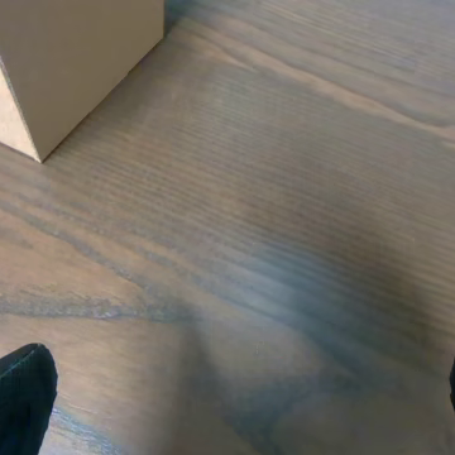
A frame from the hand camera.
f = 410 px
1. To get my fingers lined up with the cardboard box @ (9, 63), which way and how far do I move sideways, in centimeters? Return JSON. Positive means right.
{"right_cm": -10.2}
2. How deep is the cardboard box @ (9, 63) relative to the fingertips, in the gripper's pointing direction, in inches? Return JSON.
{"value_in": 4.4}
